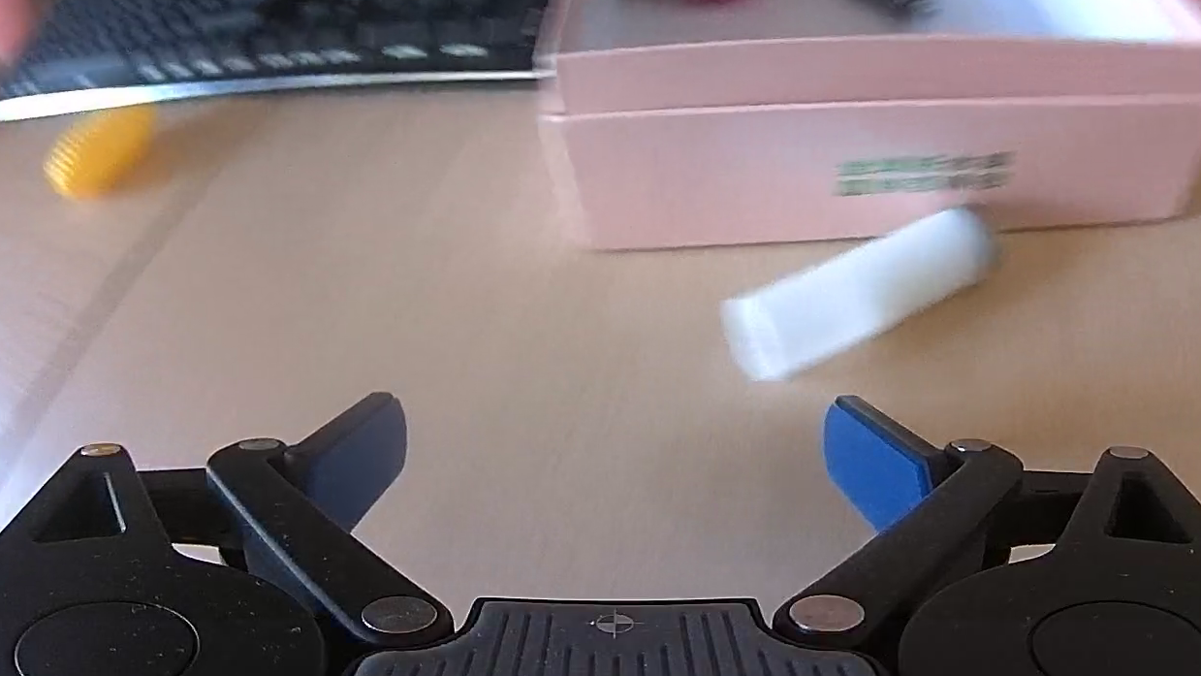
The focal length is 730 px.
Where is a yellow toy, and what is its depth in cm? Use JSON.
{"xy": [101, 150], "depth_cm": 28.0}
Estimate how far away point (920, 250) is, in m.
0.18
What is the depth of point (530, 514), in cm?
16.5
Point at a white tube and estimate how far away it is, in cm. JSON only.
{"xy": [801, 321], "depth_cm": 17.3}
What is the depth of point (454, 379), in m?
0.20
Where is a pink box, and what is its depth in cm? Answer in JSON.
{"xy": [1064, 84], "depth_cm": 16.0}
